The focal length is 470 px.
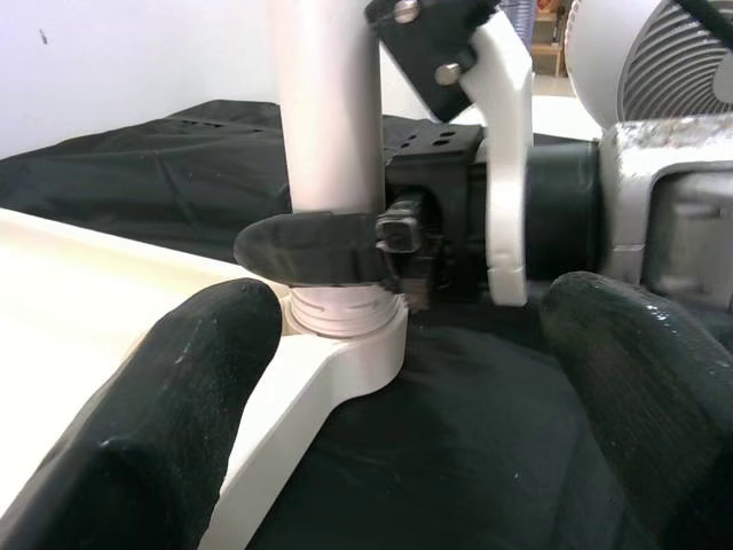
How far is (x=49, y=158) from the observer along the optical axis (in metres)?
0.42

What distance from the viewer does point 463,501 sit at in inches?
6.99

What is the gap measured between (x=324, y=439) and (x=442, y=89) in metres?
0.15

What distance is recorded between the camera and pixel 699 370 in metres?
0.06

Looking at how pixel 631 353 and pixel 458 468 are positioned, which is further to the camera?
pixel 458 468

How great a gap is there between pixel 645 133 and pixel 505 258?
0.05 m

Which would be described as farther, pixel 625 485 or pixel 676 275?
pixel 676 275

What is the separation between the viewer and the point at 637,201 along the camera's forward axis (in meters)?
0.12

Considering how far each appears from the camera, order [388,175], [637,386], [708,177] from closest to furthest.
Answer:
[637,386] → [708,177] → [388,175]

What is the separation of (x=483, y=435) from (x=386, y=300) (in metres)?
0.07

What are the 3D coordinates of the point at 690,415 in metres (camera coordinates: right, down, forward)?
(0.042, 0.019, 0.060)

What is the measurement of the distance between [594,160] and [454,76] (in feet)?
0.16

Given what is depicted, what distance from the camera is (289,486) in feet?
0.61

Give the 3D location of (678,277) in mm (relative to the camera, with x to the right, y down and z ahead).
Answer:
(83, 1, 124)

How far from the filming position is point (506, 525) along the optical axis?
169mm

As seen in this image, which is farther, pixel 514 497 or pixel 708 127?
pixel 514 497

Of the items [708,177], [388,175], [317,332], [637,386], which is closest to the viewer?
[637,386]

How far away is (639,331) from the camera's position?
2.78 inches

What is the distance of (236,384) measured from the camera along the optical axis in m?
0.08

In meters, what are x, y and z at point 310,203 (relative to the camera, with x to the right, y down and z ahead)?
(-0.022, -0.025, 0.166)

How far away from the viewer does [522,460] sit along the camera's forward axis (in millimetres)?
190

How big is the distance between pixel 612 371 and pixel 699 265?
0.224 ft

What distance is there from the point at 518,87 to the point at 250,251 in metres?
0.11
